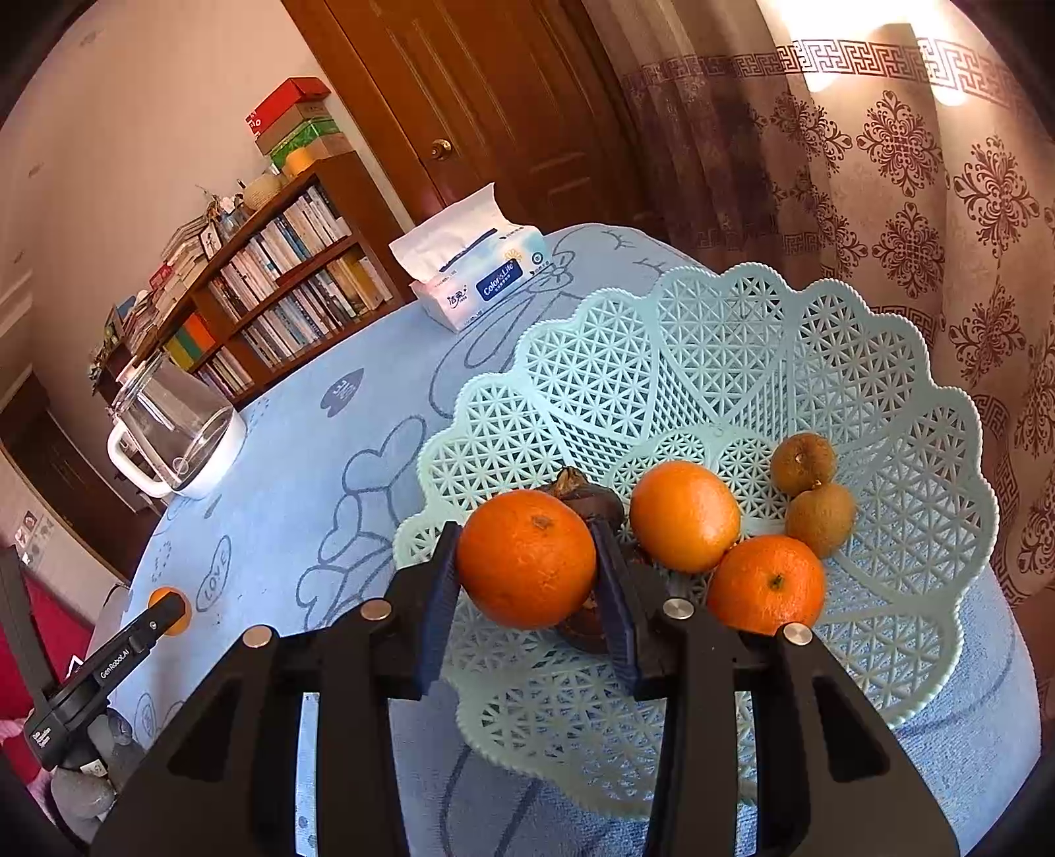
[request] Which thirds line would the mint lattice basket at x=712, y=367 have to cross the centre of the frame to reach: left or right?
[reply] Left
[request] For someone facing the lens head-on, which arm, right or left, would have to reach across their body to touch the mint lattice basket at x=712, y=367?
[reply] Right
